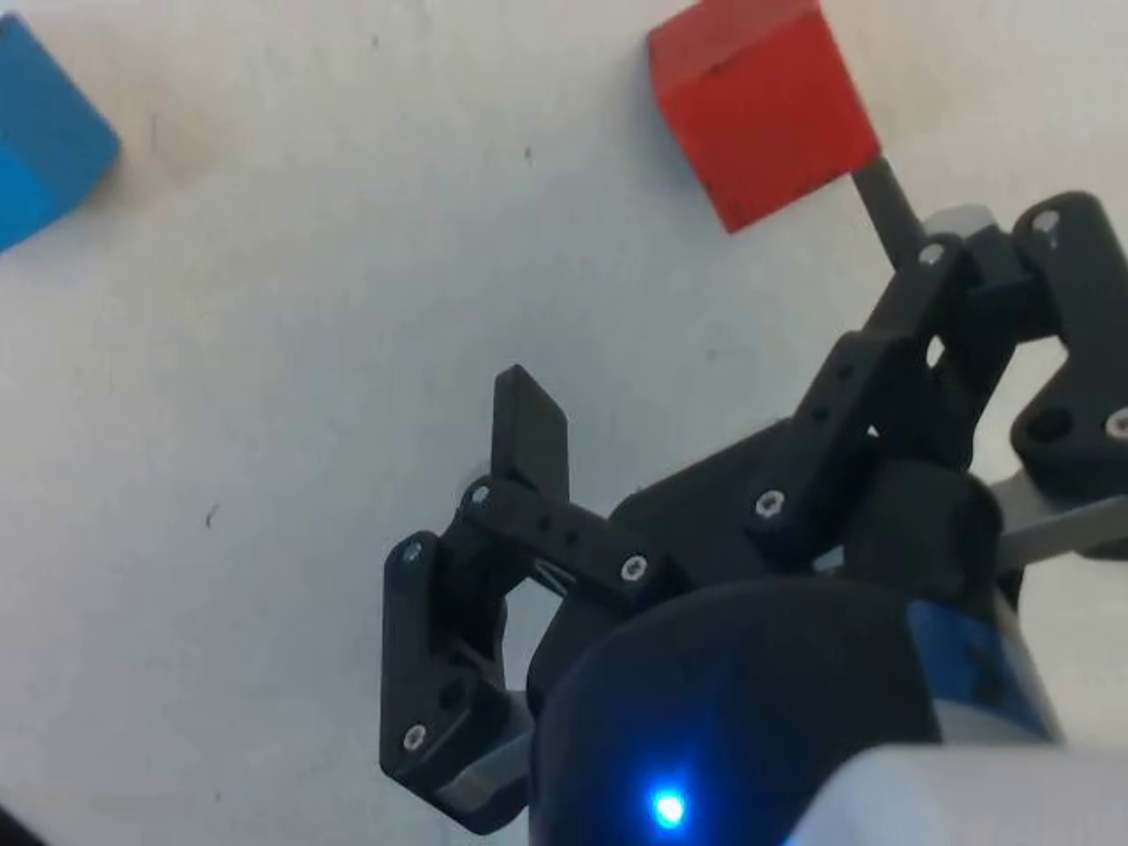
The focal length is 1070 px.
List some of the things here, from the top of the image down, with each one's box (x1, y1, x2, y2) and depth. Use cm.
- red cube: [649, 0, 881, 233]; 29.3 cm
- blue cube: [0, 14, 120, 250]; 32.4 cm

